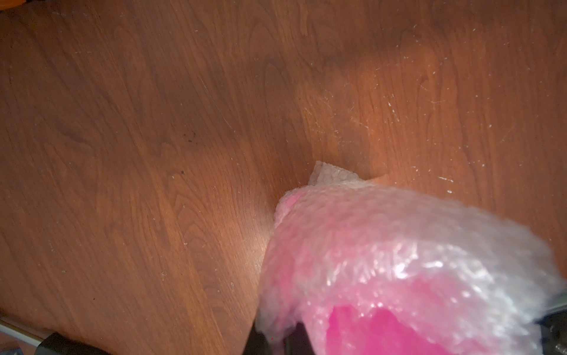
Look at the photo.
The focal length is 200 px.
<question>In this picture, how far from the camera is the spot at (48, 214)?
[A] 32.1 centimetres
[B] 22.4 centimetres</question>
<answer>B</answer>
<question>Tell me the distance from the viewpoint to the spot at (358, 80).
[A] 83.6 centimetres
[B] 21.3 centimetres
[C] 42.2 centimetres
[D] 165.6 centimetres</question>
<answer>B</answer>
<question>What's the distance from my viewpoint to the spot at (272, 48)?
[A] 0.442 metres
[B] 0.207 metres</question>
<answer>B</answer>
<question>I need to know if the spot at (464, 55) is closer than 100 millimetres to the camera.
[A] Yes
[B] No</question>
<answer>B</answer>
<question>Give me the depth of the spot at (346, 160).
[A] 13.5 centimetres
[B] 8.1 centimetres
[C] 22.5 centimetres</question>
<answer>C</answer>
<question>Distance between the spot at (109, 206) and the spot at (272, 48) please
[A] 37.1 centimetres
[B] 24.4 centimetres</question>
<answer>B</answer>
